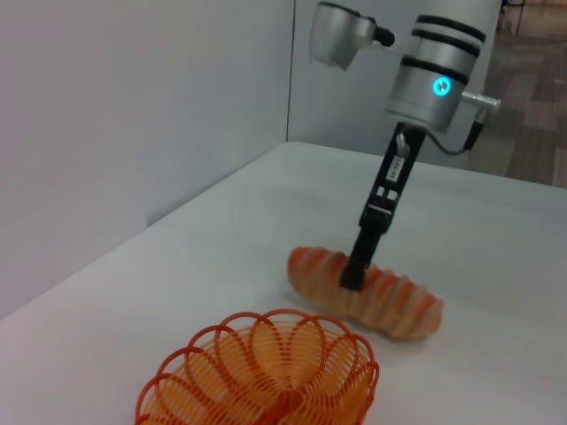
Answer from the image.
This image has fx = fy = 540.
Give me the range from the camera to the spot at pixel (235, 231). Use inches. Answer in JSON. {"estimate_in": 24.4}
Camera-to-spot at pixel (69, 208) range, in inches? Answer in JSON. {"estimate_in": 19.6}
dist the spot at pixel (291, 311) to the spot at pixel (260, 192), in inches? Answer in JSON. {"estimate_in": 11.5}
